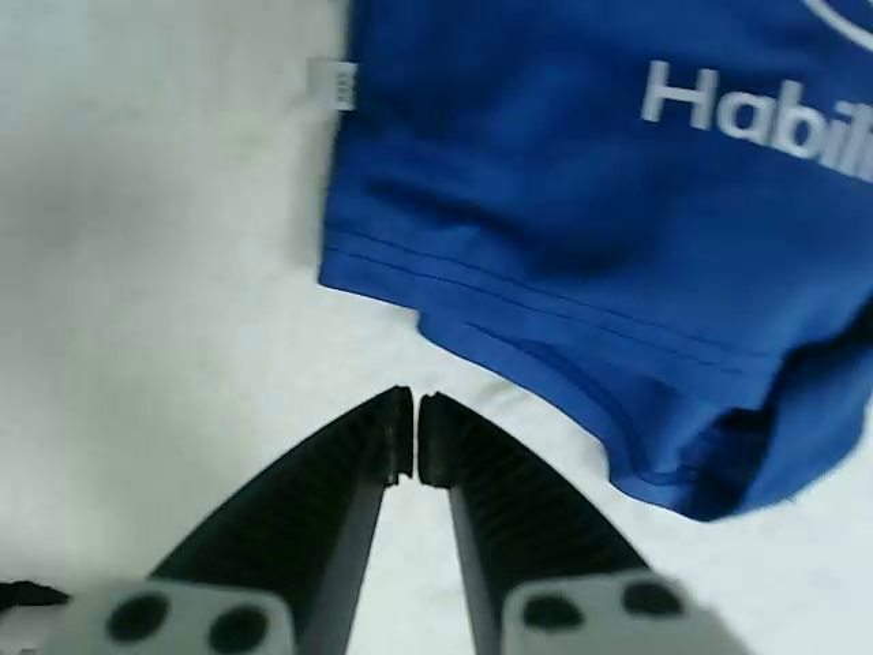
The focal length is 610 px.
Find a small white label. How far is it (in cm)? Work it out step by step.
Position in the image: (332, 78)
Edge pixels: (309, 84), (355, 86)
Apparent span = sqrt((355 - 309)^2 + (86 - 84)^2) = 46 px
Real span: about 1.4 cm
Depth = focal length * real span / apparent span = 610 * 1.4 / 46 = 18.6 cm
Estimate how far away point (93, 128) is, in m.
0.18
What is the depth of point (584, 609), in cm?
7.5
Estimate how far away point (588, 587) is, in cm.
7.9
